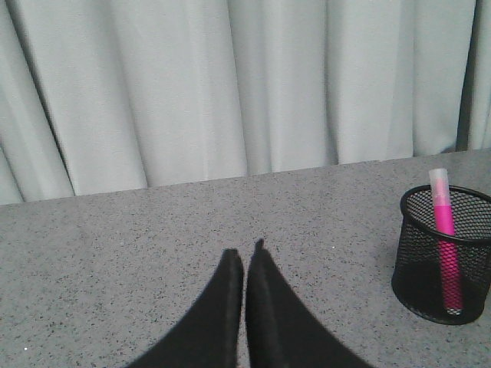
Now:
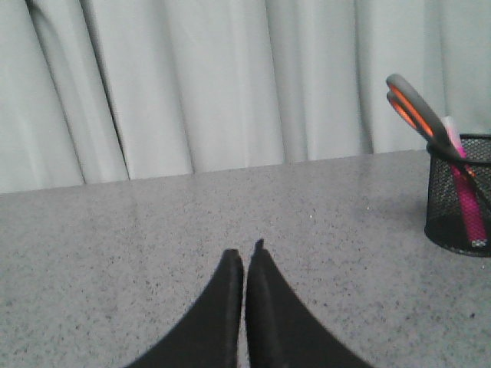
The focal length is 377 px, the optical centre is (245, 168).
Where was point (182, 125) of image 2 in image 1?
[134, 135]
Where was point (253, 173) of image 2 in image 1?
[214, 188]
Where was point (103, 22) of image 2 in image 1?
[32, 21]
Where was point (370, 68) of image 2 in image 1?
[339, 74]
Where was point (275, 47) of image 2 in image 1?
[237, 50]
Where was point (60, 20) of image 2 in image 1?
out of view
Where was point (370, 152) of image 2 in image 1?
[336, 162]
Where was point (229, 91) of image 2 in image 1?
[186, 99]
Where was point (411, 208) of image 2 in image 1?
[378, 244]
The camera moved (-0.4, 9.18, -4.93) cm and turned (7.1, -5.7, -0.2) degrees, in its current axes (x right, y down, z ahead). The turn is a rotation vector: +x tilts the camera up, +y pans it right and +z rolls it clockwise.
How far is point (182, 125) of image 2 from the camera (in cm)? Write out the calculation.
Same point in image 1: (134, 135)
Lens distortion: small
Corrected for the turn = (134, 135) rotated by (-7.1, 5.7, 0.2) degrees = (174, 182)
Disparity in y = 182 − 125 = 57 px
Pixels from centre = 182 − 168 = 14 px
Depth = (focal length × move down − pixels from centre × move ahead) / disparity = (377 × 9.18 − 14 × (-4.93)) / 57 = (3460.86 − (-69.02)) / 57 = 3529.88 / 57 = 61.9 cm
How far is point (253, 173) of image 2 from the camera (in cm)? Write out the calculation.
Same point in image 1: (214, 188)
Lens distortion: small
Corrected for the turn = (214, 188) rotated by (-7.1, 5.7, 0.2) degrees = (251, 235)
Disparity in y = 235 − 173 = 62 px
Pixels from centre = 235 − 168 = 67 px
Depth = (focal length × move down − pixels from centre × move ahead) / disparity = (377 × 9.18 − 67 × (-4.93)) / 62 = (3460.86 − (-330.31)) / 62 = 3791.17 / 62 = 61.1 cm
